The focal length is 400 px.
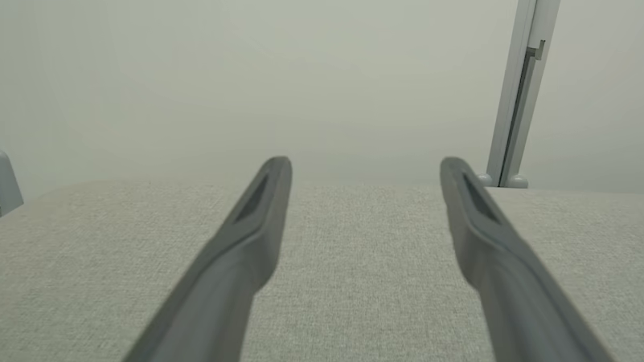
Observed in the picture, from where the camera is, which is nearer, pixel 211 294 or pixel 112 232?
pixel 211 294

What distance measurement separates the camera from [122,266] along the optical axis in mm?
348

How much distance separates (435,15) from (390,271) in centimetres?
48.2

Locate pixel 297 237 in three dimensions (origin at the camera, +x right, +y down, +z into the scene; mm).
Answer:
(-20, 51, 371)

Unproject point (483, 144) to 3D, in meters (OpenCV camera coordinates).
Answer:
(0.310, -0.069, 0.721)

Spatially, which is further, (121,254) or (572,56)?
(572,56)

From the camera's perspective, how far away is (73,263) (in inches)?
14.04

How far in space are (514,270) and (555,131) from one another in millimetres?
753

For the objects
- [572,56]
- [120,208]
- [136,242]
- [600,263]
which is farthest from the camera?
[572,56]

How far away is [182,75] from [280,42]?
7.68 inches

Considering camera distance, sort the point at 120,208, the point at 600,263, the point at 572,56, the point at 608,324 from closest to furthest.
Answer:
the point at 608,324 → the point at 600,263 → the point at 120,208 → the point at 572,56

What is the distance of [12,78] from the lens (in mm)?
789

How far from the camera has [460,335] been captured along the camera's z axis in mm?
262

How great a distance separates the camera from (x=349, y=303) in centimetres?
29.3

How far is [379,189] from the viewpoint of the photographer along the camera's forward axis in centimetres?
46.3

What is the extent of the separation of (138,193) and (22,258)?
12.9cm

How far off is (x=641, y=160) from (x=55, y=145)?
116.4 centimetres

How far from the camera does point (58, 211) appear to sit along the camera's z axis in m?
0.449

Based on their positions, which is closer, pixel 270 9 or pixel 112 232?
pixel 112 232

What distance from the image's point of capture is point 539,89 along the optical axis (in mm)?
659

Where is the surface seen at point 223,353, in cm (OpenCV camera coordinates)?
(-1.5, 2.8, 6.9)

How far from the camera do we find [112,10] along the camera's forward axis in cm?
69.7

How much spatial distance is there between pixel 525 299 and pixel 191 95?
764 millimetres
